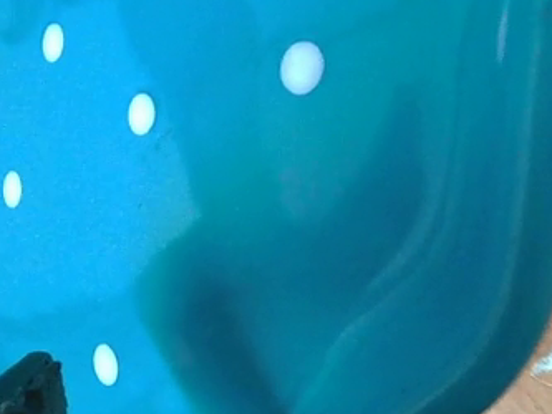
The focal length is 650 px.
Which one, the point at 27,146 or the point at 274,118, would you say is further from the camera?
the point at 27,146

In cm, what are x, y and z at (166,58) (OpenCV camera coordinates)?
(-2.5, -3.4, 14.3)

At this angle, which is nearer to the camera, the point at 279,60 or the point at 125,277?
the point at 279,60

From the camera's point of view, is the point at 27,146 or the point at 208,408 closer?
the point at 208,408

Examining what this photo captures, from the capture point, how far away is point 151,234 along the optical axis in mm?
150

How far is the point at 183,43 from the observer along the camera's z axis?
140mm

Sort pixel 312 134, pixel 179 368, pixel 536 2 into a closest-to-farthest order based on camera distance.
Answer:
pixel 536 2
pixel 312 134
pixel 179 368

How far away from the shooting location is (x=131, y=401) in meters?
0.156

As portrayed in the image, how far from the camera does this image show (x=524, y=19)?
0.099 metres

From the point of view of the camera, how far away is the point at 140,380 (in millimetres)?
154

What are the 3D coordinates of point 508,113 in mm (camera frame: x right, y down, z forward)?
(35, -14, 101)

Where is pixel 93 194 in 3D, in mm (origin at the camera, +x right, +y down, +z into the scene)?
(-46, -3, 160)

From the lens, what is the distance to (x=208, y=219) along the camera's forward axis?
0.457ft

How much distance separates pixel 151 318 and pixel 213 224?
30 mm

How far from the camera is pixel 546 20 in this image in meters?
0.099

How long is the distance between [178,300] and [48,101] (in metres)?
0.065

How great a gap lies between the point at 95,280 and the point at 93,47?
59mm

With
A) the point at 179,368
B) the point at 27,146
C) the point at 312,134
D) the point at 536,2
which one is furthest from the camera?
the point at 27,146

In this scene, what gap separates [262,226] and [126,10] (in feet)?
0.205

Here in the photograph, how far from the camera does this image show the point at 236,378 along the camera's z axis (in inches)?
5.44

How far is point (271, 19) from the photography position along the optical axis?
127 mm

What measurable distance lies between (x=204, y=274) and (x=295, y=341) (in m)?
0.026

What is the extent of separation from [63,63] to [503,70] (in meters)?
0.109
